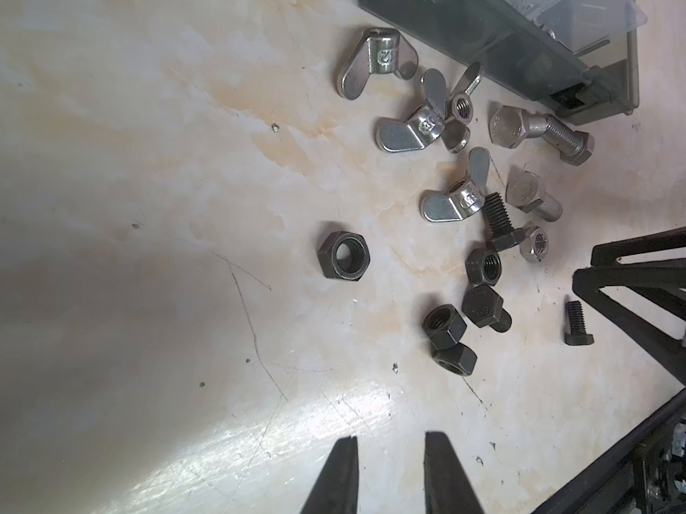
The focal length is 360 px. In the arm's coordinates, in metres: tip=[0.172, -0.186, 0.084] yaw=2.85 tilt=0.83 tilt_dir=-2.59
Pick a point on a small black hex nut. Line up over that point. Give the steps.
Small black hex nut: at (348, 268)
Where the gripper would land: (286, 400)
Offset right in the image ~ 0.025 m
Offset up in the image ~ 0.053 m
Image right, in the arm's axes = (cos(yaw), sin(yaw)) = (cos(2.85), sin(2.85)) = (-0.958, 0.287)
Image up, in the arm's axes = (-sin(yaw), cos(yaw)) = (-0.287, -0.958)
Move = offset right * image right + offset up * image up = 0.025 * (-0.958, 0.287) + 0.053 * (-0.287, -0.958) = (-0.039, -0.044) m
New position = tip + move = (0.172, -0.186) + (-0.039, -0.044) = (0.133, -0.230) m
Distance to move = sqrt((-0.039)**2 + (-0.044)**2) = 0.059 m
Lined up before moving (within 0.02 m)? 0.059 >= 0.02, so no
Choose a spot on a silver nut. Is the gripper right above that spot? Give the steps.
Silver nut: at (535, 245)
Where the gripper would land: (286, 400)
Offset right in the image ~ 0.180 m
Offset up in the image ~ 0.075 m
Image right, in the arm's axes = (cos(yaw), sin(yaw)) = (cos(2.85), sin(2.85)) = (-0.958, 0.287)
Image up, in the arm's axes = (-sin(yaw), cos(yaw)) = (-0.287, -0.958)
Move = offset right * image right + offset up * image up = 0.180 * (-0.958, 0.287) + 0.075 * (-0.287, -0.958) = (-0.194, -0.020) m
New position = tip + move = (0.172, -0.186) + (-0.194, -0.020) = (-0.022, -0.206) m
Distance to move = sqrt((-0.194)**2 + (-0.020)**2) = 0.195 m
Lined up (within 0.02 m)? 0.195 >= 0.02, so no
